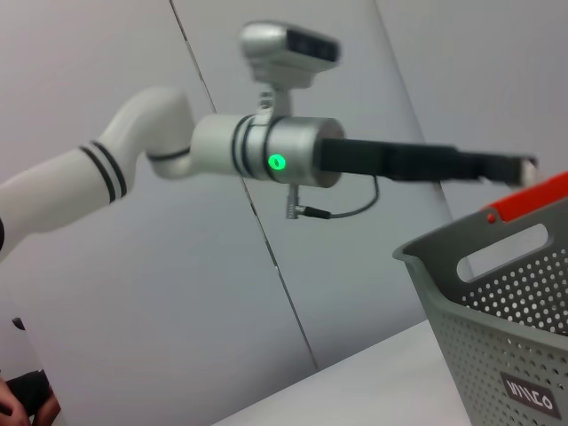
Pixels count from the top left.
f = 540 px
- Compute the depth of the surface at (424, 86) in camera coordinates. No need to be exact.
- about 33 in
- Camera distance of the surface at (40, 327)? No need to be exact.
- about 34 in
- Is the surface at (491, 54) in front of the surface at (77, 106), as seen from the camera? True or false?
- true
